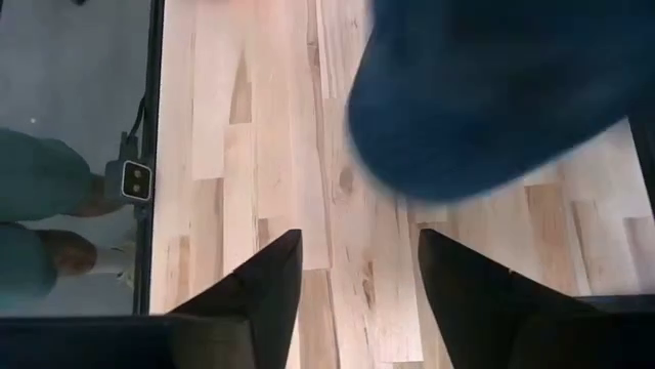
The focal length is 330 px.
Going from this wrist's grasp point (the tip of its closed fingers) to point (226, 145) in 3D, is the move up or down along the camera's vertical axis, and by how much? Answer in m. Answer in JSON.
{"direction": "up", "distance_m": 0.070}

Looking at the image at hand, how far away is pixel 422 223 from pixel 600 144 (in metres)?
0.219

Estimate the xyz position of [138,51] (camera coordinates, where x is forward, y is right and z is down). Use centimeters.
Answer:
(160.5, -95.5, -64.9)

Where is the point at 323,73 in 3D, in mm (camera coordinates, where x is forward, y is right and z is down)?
(435, -13, -146)

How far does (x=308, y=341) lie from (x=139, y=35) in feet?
5.959

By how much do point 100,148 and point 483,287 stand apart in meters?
1.841

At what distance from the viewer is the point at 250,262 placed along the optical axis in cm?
8.0

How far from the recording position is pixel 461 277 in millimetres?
77

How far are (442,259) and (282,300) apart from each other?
0.042 meters

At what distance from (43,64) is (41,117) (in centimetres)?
30.1

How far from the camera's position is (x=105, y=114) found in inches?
61.33

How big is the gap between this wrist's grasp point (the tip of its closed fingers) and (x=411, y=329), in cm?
28.8

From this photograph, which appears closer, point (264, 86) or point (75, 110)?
point (264, 86)

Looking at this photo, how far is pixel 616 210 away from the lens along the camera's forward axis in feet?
1.154

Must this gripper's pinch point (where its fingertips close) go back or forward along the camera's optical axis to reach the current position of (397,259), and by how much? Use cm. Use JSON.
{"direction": "forward", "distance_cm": 26.1}

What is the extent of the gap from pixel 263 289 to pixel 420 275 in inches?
12.86

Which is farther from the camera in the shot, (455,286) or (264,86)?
(264,86)

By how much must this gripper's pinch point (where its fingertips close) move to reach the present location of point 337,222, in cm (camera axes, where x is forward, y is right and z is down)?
(28.0, -0.6, 2.7)

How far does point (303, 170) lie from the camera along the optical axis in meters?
0.409

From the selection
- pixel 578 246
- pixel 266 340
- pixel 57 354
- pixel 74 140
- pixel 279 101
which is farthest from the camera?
pixel 74 140

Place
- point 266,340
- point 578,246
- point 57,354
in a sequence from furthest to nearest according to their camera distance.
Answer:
point 578,246, point 266,340, point 57,354

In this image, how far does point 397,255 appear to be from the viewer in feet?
1.218

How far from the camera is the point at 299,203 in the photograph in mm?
400

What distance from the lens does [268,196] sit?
407mm

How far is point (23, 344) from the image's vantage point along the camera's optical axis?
0.035 m

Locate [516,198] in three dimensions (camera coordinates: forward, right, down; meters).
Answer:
(0.368, 0.204, 0.016)
